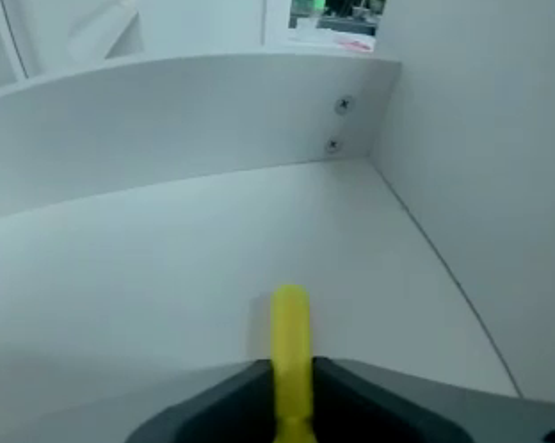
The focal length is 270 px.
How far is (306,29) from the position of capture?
1.01m

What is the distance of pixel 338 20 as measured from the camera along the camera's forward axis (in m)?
1.12

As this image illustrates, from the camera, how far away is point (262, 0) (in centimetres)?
78.4

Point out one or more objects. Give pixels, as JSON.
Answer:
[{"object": "yellow screwdriver", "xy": [290, 358]}]

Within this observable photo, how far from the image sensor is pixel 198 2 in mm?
727

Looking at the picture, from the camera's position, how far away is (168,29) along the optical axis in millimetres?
759
